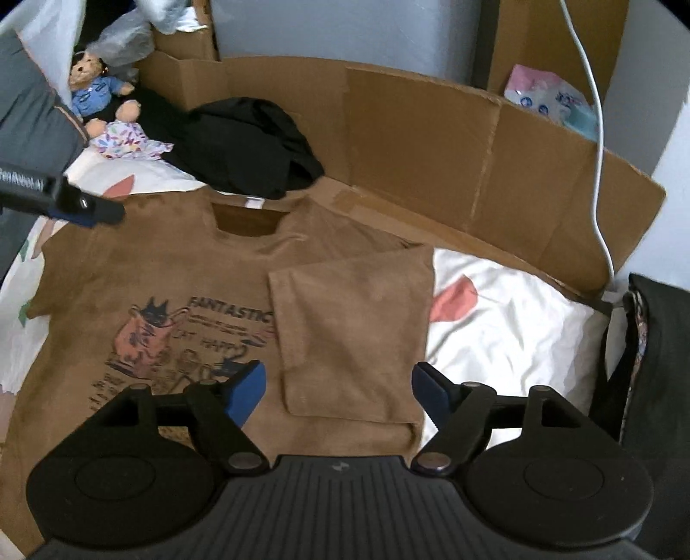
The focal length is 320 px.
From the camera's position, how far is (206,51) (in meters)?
0.48

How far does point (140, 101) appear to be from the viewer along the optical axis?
593 millimetres

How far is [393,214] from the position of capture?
499 mm

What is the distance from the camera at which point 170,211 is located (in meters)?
0.47

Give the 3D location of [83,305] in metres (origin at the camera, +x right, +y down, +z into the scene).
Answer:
(-0.395, 0.018, 0.378)

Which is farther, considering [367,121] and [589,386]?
[367,121]

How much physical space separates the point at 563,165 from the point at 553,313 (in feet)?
0.60

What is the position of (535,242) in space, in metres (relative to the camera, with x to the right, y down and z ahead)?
(0.276, -0.073, 0.397)

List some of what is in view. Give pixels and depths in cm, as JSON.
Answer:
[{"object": "crumpled black garment", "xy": [250, 147], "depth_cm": 48.9}, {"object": "brown printed T-shirt", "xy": [173, 276], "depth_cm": 41.0}, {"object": "white bed sheet", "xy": [518, 315], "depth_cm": 34.8}, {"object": "small floral cloth", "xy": [125, 144], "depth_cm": 58.3}]

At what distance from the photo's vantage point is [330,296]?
37.7 cm

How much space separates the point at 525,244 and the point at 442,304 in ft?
0.57

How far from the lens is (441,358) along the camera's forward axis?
33.7 cm

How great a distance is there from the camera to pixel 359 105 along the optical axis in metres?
0.41

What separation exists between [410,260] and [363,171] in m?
0.20

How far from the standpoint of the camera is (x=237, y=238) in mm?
437

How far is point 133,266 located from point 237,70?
16.21 inches

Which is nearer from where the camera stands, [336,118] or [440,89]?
[440,89]

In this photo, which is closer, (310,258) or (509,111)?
(509,111)
